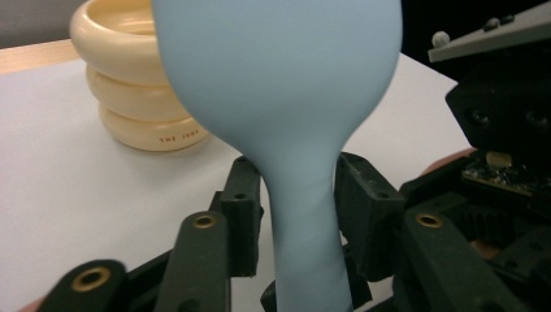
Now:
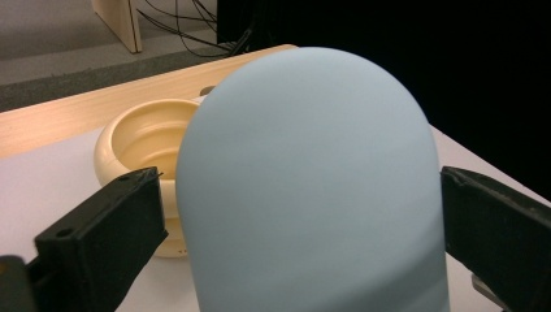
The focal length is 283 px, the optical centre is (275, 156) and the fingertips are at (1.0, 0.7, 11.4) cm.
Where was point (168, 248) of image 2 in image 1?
[148, 136]
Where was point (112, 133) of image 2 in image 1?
[88, 5]
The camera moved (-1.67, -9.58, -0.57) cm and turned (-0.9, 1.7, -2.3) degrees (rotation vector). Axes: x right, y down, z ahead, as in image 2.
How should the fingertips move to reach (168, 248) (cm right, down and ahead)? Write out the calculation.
In image 1: (148, 136)
Lens distortion: small
Corrected for the turn = (148, 136) rotated by (0.9, -1.7, 2.3) degrees = (139, 126)
Parallax in y = 126 - 248 = -122 px
Pixels from centre = 126 - 156 = -30 px
Depth = (focal length * move down - pixels from centre * move ahead) / parallax = (283 * (-9.58) - (-30) * (-0.57)) / (-122) = (-2711.14 - 17.1) / (-122) = -2728.24 / (-122) = 22.4 cm
Right of the camera ~ -8.6 cm
Down from the camera ~ 7.4 cm
From the fingertips = (right, down, depth) - fingertips = (-8.6, 7.4, 22.4) - (1.0, 0.7, 11.4) = (-9.6, 6.7, 11.0) cm
Would the fingertips close on that exact spot? no
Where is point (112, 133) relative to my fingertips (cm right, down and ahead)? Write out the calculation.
In image 1: (88, 5)
Lens distortion: small
Corrected for the turn = (88, 5) rotated by (0.9, -1.7, 2.3) degrees = (80, -12)
Parallax in y = -12 - 133 = -145 px
Pixels from centre = -12 - 156 = -168 px
Depth = (focal length * move down - pixels from centre * move ahead) / parallax = (283 * (-9.58) - (-168) * (-0.57)) / (-145) = (-2711.14 - 95.76) / (-145) = -2806.9 / (-145) = 19.4 cm
Right of the camera = (x - centre x) * depth / focal length = (112 - 275) * 19.4 / 283 = -11.2 cm
Down from the camera = (y - centre y) * depth / focal length = (133 - 156) * 19.4 / 283 = -1.6 cm
From the fingertips = (right, down, depth) - fingertips = (-11.2, -1.6, 19.4) - (1.0, 0.7, 11.4) = (-12.2, -2.3, 8.0) cm
Would the fingertips close on that exact spot? no
